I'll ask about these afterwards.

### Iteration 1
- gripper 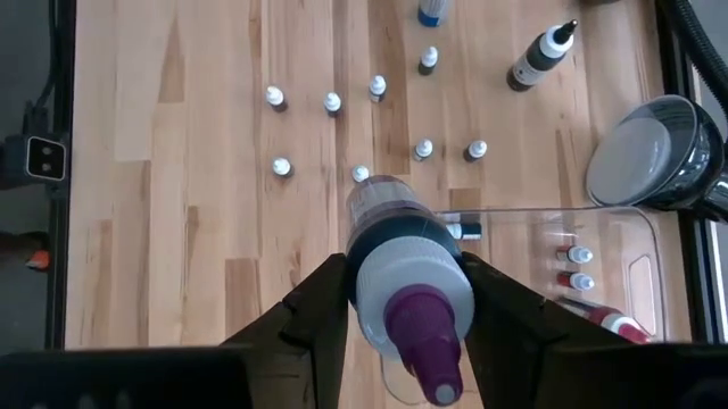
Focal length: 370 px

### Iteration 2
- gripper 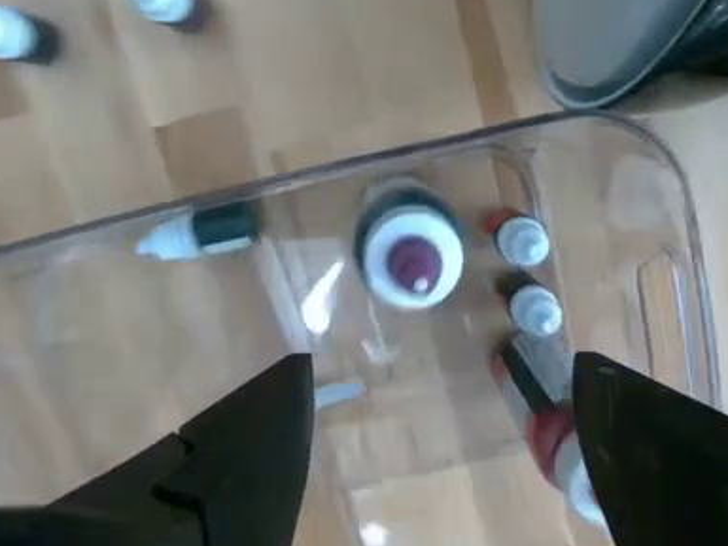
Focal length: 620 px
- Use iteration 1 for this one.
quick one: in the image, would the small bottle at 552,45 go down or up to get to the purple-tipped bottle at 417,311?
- down
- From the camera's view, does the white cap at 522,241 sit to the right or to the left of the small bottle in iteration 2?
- right
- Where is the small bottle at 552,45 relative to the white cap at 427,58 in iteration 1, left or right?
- right
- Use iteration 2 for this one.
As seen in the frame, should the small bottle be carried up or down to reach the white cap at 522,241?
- down
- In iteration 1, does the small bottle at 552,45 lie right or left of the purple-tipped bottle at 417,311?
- right
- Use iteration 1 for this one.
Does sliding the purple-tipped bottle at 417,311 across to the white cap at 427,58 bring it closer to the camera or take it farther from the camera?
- farther
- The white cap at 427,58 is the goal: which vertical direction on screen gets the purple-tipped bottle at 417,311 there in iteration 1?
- up
